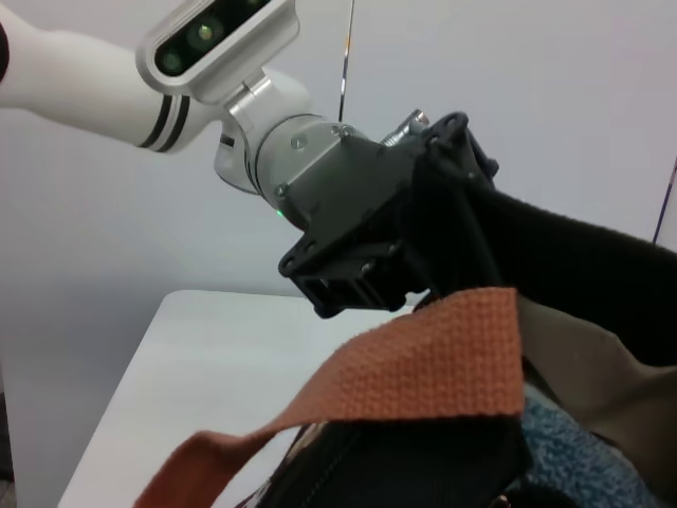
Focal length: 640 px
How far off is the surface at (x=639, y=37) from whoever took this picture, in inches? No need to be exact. Around 29 in.
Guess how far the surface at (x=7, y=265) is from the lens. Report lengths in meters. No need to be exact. Around 0.78 m.
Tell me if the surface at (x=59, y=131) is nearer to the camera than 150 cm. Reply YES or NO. YES
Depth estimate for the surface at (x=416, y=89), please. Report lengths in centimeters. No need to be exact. It's roughly 74 cm from the lens.
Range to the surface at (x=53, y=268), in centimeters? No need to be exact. I'd say 79 cm.
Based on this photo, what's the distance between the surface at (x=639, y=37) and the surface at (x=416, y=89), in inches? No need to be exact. That's roughly 10 in.
